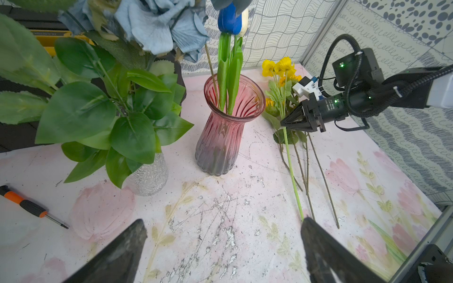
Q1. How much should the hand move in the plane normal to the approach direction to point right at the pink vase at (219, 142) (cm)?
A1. To center the pink vase at (219, 142) on the tool axis, the gripper moves 0.8 cm left and 5.5 cm down.

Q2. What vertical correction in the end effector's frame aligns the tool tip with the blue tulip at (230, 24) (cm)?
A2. In the end effector's frame, the vertical correction needed to align with the blue tulip at (230, 24) is 11.8 cm up.

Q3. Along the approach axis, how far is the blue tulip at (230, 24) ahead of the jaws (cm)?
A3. The forward distance from the fingertips along the approach axis to the blue tulip at (230, 24) is 18.2 cm.

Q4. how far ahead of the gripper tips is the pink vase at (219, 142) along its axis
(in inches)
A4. Along where the gripper points, the separation between its tips and the pink vase at (219, 142) is 8.0 in.

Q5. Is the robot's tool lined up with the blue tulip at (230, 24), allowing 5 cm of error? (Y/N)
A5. N

